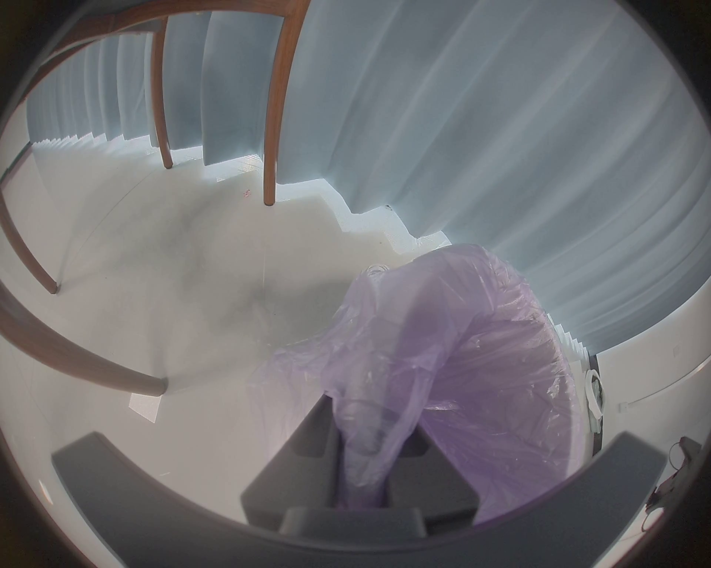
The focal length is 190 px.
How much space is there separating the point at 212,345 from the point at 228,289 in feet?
0.325

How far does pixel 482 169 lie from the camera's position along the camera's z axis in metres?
0.307

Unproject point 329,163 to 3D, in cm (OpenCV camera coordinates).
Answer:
(-6.8, -31.7, 44.8)

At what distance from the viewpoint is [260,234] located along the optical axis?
14.54 inches

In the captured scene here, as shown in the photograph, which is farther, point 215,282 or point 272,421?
point 215,282

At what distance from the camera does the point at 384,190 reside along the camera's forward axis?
0.439 m

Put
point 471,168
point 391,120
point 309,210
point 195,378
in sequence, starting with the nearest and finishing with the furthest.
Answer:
point 195,378 < point 391,120 < point 471,168 < point 309,210

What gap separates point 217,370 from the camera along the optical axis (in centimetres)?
23.6

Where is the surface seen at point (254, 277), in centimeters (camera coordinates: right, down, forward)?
(-18.4, -1.2, 32.5)

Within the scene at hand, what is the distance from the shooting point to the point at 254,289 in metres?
0.315

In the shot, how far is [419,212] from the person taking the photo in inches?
17.90

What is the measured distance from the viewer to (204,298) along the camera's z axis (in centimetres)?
27.2

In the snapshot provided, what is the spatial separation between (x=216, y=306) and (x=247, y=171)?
387 millimetres

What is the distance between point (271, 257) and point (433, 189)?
15.33 inches

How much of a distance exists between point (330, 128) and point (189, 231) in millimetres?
376

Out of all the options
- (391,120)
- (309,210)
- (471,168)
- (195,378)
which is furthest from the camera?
(309,210)

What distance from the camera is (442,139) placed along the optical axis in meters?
0.335

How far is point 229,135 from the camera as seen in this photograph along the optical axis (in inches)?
12.99

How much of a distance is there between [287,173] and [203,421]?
0.515 meters

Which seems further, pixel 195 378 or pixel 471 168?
pixel 471 168

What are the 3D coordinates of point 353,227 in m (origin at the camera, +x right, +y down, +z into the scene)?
(-0.007, -0.147, 0.481)

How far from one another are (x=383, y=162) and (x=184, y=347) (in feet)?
1.597

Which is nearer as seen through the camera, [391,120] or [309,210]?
[391,120]
